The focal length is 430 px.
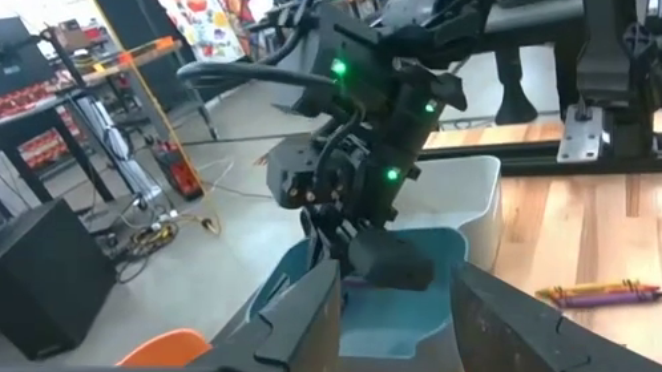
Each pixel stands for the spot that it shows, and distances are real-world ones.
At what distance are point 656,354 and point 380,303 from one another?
0.253m

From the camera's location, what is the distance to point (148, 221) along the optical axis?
3114 millimetres

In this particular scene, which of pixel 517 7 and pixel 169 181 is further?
pixel 169 181

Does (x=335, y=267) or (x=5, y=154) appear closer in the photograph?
(x=335, y=267)

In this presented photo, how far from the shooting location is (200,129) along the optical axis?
15.742 ft

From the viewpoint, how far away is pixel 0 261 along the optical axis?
1876 millimetres

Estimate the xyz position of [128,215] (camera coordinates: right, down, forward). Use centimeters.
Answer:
(-147.8, 22.2, 322.7)

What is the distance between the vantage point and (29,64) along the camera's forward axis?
113.08 inches

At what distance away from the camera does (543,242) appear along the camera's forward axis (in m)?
0.474

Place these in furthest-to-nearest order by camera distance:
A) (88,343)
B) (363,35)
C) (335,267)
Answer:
1. (88,343)
2. (363,35)
3. (335,267)

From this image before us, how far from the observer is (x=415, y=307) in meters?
0.448

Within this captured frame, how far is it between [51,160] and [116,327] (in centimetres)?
287.2

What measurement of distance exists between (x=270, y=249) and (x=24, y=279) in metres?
1.103

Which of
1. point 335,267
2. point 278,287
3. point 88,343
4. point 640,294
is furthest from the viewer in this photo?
point 88,343

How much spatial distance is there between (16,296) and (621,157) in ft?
7.628

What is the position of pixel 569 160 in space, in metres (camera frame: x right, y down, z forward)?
(0.320, -0.035, 0.558)

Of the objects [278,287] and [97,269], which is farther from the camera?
[97,269]

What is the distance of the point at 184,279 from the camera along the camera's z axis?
2.367m

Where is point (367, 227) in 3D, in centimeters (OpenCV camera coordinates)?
(2.7, 3.1, 31.6)

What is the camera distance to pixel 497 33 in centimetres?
85.1

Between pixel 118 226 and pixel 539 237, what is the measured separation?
10.304ft

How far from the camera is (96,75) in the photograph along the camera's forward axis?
354.0cm

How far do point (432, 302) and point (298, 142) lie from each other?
230 millimetres
